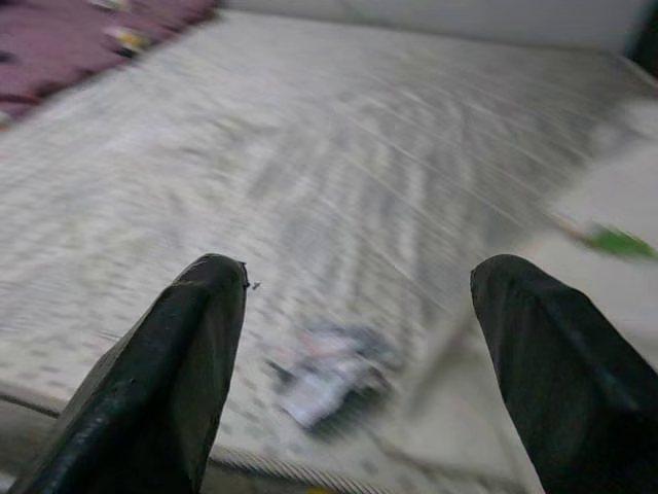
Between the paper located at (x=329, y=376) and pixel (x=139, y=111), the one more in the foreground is the paper located at (x=329, y=376).
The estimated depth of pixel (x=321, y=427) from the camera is 31.0 cm.
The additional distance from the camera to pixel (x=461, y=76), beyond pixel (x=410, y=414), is 65.4 cm.
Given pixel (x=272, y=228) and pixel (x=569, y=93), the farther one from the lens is pixel (x=569, y=93).
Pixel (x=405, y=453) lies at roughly 29.4 cm from the camera.
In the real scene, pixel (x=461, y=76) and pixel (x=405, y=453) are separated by 88.9 cm, point to point.
